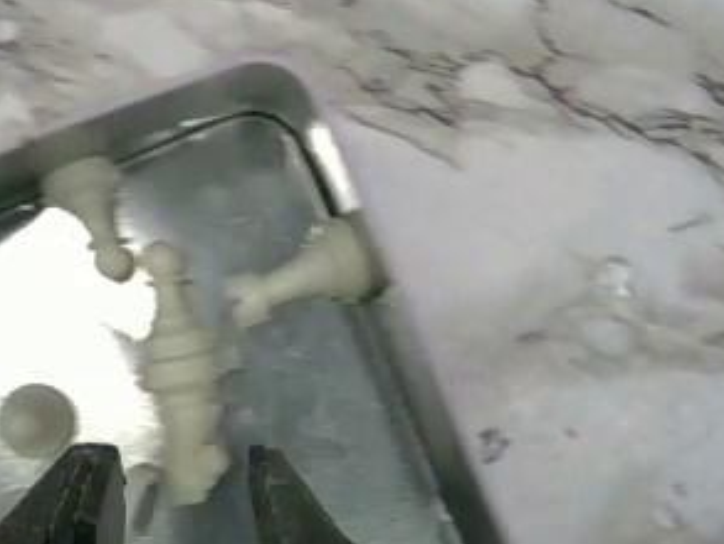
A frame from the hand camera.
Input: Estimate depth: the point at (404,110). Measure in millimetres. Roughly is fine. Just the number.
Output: 240
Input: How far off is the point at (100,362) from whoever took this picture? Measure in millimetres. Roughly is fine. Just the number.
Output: 225
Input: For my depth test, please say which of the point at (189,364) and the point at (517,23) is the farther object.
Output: point at (517,23)
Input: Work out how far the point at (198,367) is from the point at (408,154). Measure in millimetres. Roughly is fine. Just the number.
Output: 67
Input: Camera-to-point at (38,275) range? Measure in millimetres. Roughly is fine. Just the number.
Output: 225
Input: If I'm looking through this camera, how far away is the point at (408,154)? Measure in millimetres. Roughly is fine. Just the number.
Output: 240
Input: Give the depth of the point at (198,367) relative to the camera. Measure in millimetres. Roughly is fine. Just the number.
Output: 213
